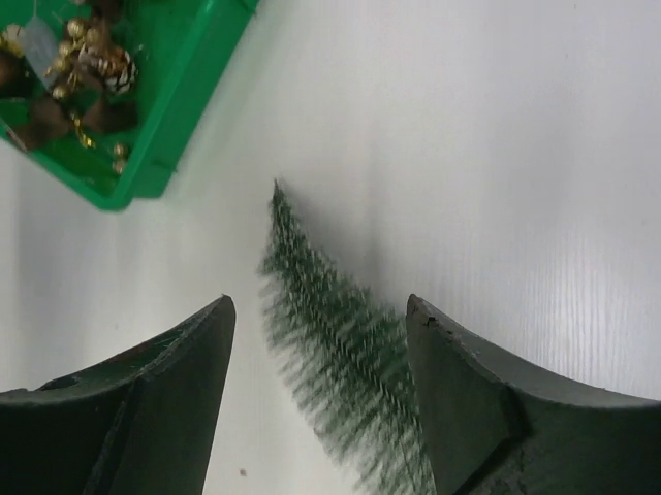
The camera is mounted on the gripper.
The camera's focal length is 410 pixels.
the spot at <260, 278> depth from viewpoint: 34.4 cm
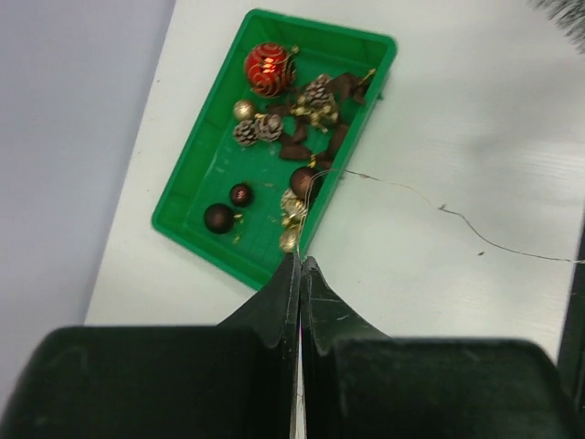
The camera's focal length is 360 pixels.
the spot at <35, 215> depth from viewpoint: 54.1 cm
